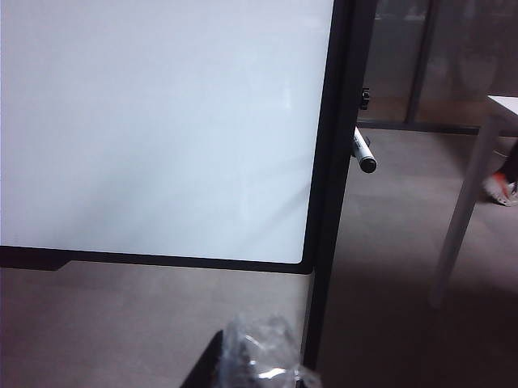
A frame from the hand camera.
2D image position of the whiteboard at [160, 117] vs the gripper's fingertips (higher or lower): Higher.
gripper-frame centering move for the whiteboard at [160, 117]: Left by 11.0 centimeters / down by 5.8 centimeters.
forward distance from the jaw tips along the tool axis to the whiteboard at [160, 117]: 32.0 centimeters.
